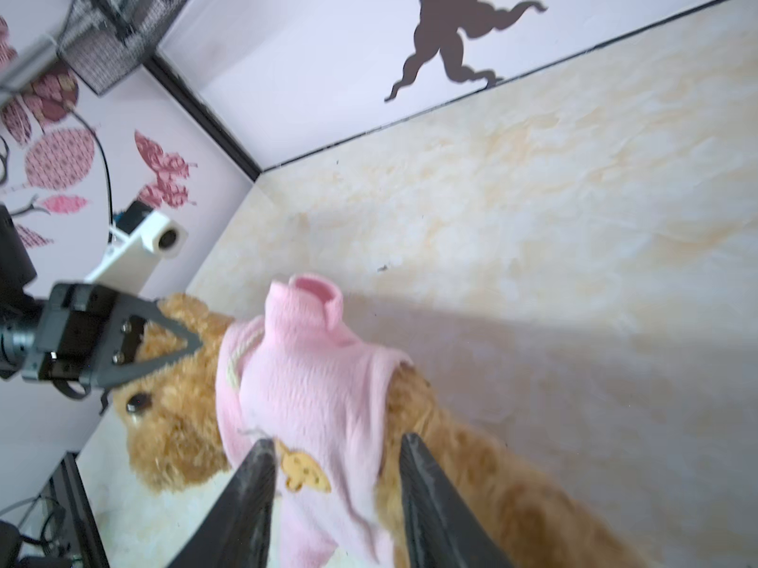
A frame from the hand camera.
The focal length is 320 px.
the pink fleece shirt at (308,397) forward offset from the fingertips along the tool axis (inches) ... 2
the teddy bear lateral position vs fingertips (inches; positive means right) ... -1
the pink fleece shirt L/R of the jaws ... left
